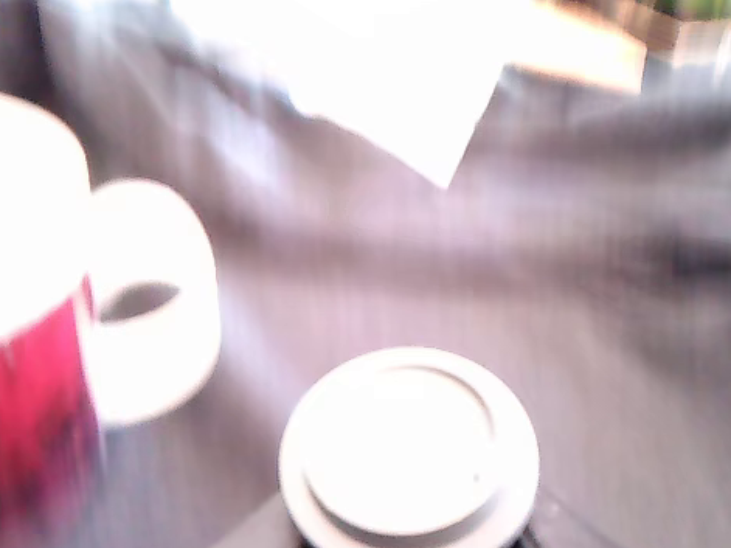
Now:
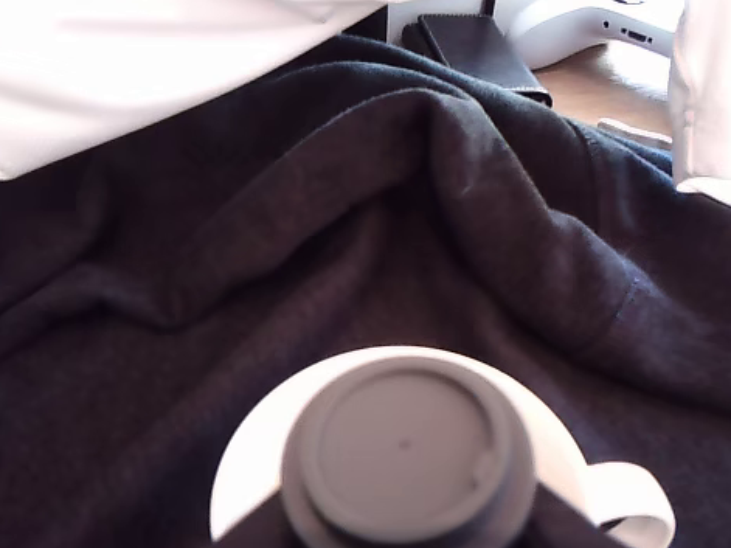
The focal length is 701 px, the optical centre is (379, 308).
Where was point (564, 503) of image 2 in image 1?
on the gripper
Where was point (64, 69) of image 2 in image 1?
out of view
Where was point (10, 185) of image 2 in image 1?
out of view
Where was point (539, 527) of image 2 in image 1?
on the gripper
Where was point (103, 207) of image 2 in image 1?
out of view
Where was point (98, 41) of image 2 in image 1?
out of view
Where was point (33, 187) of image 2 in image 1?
out of view
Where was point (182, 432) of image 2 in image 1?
out of view
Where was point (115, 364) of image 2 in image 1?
out of view
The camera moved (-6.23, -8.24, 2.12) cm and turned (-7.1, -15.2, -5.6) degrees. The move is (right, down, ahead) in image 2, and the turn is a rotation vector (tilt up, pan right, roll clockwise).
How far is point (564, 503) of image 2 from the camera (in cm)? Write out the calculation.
In image 1: it moves with the camera, so can't triangulate
Estimated depth ≈ 10.6 cm
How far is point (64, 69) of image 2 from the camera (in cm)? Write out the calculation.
In image 1: out of view, so can't triangulate
Estimated depth ≈ 24.8 cm
